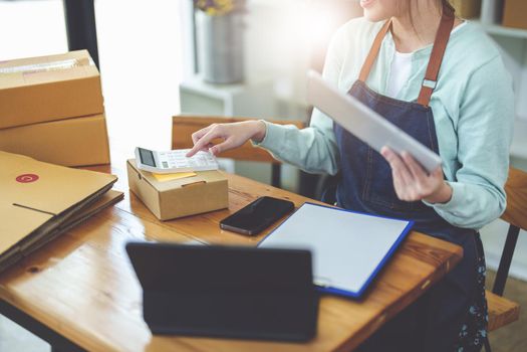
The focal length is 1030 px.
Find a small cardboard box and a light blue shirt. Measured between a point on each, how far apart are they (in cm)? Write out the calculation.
Small cardboard box: pixel (179, 192), depth: about 197.0 cm
Light blue shirt: pixel (452, 107), depth: about 203.1 cm
Gap in the image plane: about 55.7 cm
Depth gap = 203.1 - 197.0 = 6.1 cm
Distance = sqrt(gap in the image plane^2 + depth gap^2) = sqrt(55.7^2 + 6.1^2) = 56.0 cm
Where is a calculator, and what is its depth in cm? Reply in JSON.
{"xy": [174, 161], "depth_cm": 205.6}
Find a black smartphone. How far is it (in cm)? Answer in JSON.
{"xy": [257, 215], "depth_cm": 198.0}
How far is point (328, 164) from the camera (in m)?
2.262
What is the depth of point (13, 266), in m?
1.842
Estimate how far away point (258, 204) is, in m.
2.027
